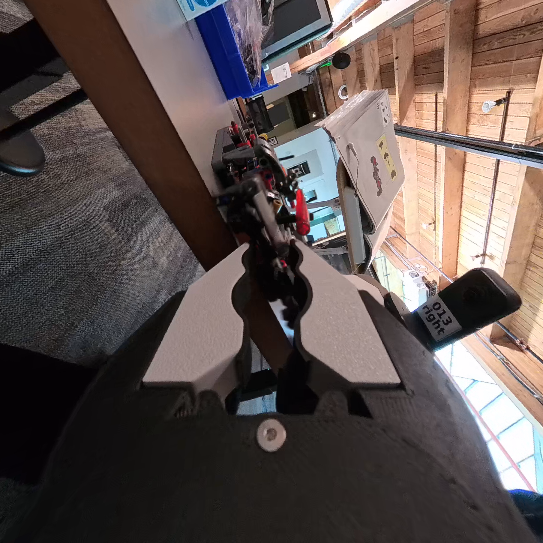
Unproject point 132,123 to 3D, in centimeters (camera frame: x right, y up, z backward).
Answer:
(-7.2, 7.7, -12.3)

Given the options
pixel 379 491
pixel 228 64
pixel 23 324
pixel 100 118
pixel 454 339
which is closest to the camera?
pixel 379 491

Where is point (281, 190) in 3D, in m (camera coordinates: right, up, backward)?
(0.007, 0.062, -0.183)

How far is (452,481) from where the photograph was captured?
4.4cm

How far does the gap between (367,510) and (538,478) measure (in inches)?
259.25

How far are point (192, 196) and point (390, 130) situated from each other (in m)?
0.557

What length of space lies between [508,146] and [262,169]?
3371 mm

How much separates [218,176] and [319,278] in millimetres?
125

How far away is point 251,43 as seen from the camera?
1.502 ft

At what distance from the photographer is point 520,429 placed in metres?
4.316

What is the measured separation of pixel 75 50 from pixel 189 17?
11.21 inches

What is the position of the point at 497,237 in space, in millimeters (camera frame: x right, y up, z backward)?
(3234, 501, -3444)

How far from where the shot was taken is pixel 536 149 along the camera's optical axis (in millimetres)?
2106

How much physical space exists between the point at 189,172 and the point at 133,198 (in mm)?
1471

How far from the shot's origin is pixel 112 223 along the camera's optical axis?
1149mm

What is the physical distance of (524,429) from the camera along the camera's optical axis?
424.3 centimetres

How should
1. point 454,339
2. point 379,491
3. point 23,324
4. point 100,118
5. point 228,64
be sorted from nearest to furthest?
point 379,491 < point 454,339 < point 228,64 < point 23,324 < point 100,118

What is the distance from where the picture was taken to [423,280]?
4.823 m

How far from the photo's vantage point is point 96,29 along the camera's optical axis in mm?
103

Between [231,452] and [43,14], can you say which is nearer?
[231,452]

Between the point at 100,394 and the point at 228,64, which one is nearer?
the point at 100,394

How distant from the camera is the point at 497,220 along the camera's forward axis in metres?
3.348
